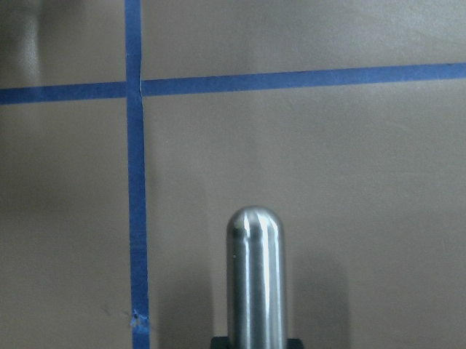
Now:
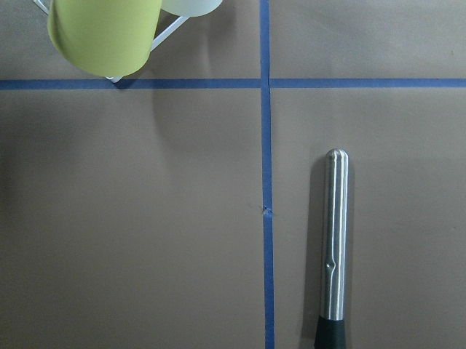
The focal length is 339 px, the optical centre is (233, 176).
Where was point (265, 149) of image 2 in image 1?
[135, 205]
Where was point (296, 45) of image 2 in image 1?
[187, 23]
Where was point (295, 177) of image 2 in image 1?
[192, 254]
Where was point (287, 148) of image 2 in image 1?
[175, 202]
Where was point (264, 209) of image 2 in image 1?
[134, 317]
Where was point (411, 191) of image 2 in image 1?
[419, 276]
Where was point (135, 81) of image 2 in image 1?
out of view
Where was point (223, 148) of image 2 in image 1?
[61, 206]
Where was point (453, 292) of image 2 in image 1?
out of view
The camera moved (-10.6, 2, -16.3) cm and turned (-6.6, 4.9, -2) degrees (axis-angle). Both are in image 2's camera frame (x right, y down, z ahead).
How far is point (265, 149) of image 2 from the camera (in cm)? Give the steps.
Same point in image 1: (135, 205)
Lens distortion: small
Corrected for the turn = (135, 205) rotated by (6.6, -4.9, 2) degrees = (103, 162)
Shift in x = 103 - 265 = -162 px
Pixels from centre = 103 - 233 = -130 px
Depth = (focal length × move right - pixels from centre × move ahead) / shift = (339 × (-10.6) - (-130) × (-16.3)) / (-162) = (-3593.4 - 2119) / (-162) = -5712.4 / (-162) = 35.3 cm
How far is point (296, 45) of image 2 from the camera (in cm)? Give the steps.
Same point in image 1: (187, 23)
Lens distortion: small
Corrected for the turn = (187, 23) rotated by (6.6, -4.9, 2) degrees = (160, -32)
Shift in x = 160 - 296 = -136 px
Pixels from centre = 160 - 233 = -73 px
Depth = (focal length × move right - pixels from centre × move ahead) / shift = (339 × (-10.6) - (-73) × (-16.3)) / (-136) = (-3593.4 - 1189.9) / (-136) = -4783.3 / (-136) = 35.2 cm
